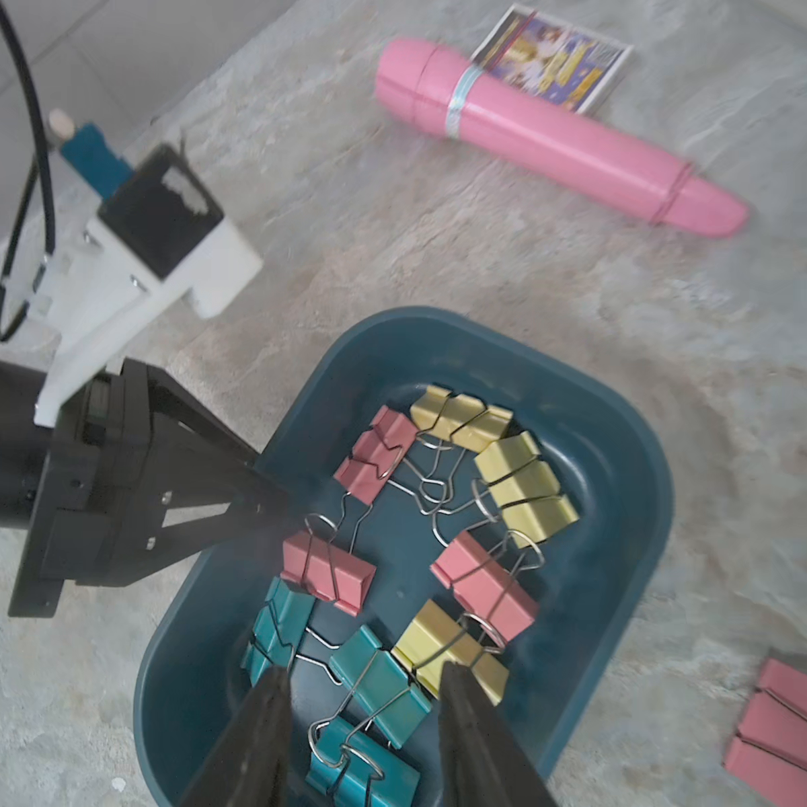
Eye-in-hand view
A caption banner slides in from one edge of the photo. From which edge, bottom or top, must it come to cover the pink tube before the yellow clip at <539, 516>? top
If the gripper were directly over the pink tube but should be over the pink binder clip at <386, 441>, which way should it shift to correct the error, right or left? left
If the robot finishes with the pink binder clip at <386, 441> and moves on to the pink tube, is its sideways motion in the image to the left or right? right
